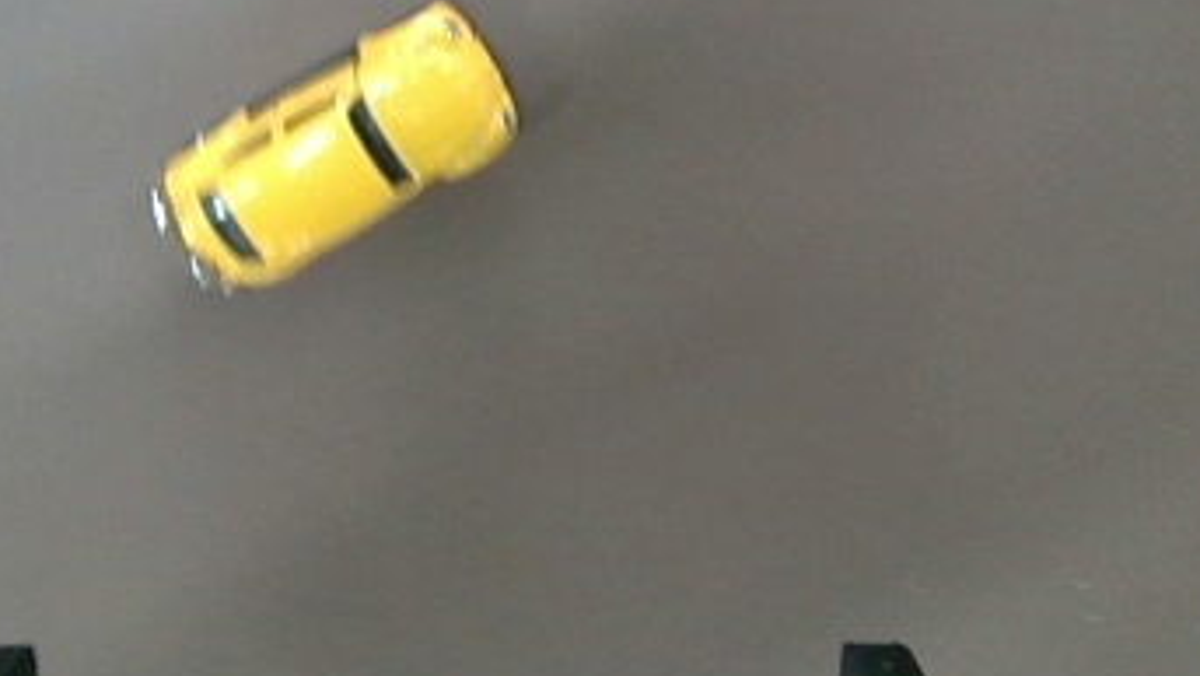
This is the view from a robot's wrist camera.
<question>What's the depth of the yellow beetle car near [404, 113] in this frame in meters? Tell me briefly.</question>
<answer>Approximately 0.380 m.</answer>
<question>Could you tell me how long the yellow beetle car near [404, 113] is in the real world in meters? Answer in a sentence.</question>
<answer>That's around 0.106 m.</answer>
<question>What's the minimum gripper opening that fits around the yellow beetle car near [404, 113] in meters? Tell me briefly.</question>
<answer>Close to 0.046 m.</answer>
